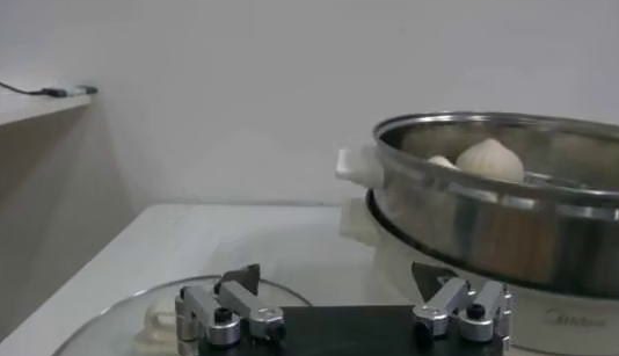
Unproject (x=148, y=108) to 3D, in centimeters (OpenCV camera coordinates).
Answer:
(-29.5, -12.7, 70.5)

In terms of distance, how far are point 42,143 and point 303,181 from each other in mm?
503

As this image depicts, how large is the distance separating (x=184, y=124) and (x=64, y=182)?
0.278 m

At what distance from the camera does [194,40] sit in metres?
0.664

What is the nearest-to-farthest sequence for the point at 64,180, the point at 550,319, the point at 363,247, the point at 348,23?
1. the point at 550,319
2. the point at 363,247
3. the point at 348,23
4. the point at 64,180

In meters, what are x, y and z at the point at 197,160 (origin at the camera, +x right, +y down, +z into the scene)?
(-0.213, -0.033, 0.731)

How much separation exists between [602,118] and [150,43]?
0.812m

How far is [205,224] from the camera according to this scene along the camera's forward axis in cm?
66.3

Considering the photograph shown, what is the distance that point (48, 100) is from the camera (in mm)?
601

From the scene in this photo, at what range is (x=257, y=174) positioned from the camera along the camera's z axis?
28.89 inches

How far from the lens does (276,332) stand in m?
0.152

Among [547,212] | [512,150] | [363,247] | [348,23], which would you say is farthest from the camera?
[348,23]

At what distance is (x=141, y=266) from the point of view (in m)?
0.542

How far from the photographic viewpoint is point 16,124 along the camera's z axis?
2.364 ft

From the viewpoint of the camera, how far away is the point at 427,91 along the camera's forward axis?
665mm

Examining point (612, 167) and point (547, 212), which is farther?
point (612, 167)

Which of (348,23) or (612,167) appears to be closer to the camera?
(612,167)

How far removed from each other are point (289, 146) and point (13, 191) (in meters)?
0.562

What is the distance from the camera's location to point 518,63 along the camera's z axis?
64.0 cm

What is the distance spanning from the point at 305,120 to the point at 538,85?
41.1 centimetres

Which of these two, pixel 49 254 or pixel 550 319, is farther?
pixel 49 254

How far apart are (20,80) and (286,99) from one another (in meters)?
0.491

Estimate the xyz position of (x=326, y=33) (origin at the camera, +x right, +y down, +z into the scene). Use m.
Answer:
(0.029, -0.245, 0.647)
